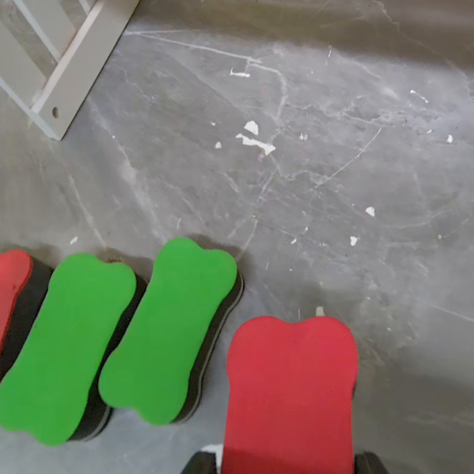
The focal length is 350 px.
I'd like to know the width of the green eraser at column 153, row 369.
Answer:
The estimated width of the green eraser at column 153, row 369 is 3.6 cm.
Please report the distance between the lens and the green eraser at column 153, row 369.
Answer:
Seen from the camera, the green eraser at column 153, row 369 lies at a depth of 14.4 cm.
